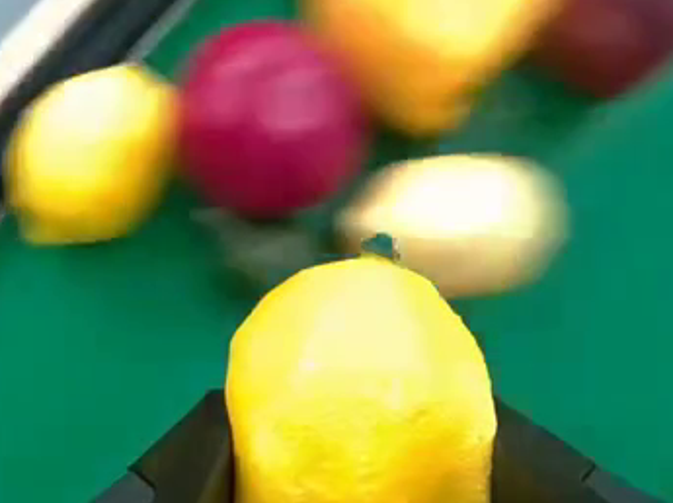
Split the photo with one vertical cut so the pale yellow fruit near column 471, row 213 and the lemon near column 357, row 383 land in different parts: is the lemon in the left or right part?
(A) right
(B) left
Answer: B
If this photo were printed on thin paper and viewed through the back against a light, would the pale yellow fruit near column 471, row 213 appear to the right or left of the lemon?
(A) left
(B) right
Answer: A
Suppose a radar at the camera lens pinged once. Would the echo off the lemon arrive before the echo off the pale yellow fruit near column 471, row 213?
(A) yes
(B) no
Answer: A
